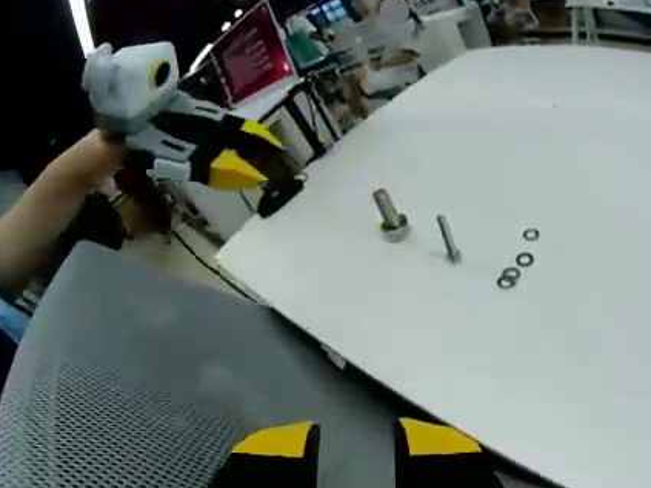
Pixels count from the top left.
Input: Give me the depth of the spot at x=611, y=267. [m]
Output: About 0.226 m
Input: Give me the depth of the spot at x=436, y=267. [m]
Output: About 0.347 m
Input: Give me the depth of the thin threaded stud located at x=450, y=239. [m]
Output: About 0.326 m
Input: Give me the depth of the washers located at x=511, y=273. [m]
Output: About 0.289 m
